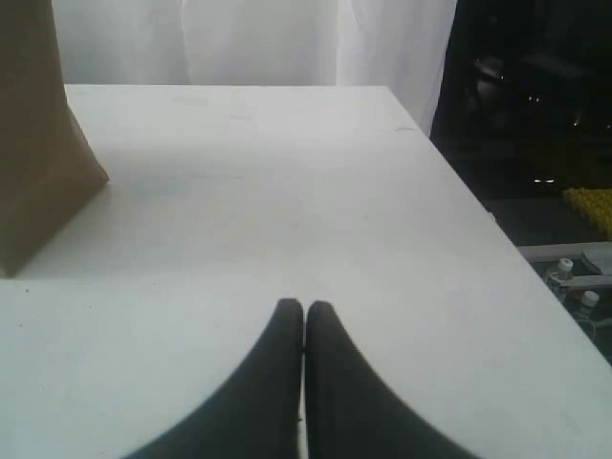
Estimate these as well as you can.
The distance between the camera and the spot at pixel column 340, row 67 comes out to 81.3 cm.
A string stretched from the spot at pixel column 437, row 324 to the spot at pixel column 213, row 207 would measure 22.8 cm.
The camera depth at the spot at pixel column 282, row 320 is 10.3 cm.
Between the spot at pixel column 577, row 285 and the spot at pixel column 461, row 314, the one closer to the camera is the spot at pixel column 461, row 314.
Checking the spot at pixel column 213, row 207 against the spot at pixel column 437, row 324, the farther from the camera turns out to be the spot at pixel column 213, row 207.
